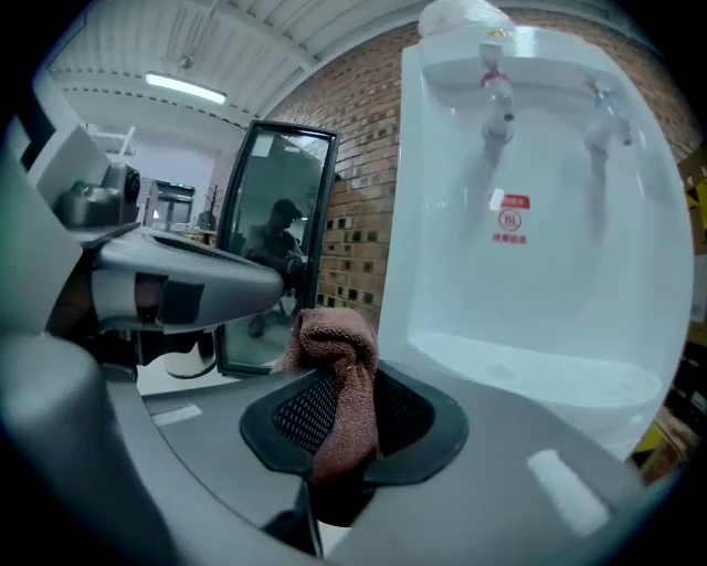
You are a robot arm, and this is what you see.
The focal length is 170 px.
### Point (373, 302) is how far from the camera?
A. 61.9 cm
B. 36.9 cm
A

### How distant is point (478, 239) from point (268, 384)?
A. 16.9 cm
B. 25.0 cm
A

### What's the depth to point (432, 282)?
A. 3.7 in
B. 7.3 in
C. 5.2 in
C

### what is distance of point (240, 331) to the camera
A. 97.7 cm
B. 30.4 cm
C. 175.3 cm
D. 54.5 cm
D

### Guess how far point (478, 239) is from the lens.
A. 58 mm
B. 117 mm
B

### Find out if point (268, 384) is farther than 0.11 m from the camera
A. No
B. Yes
A

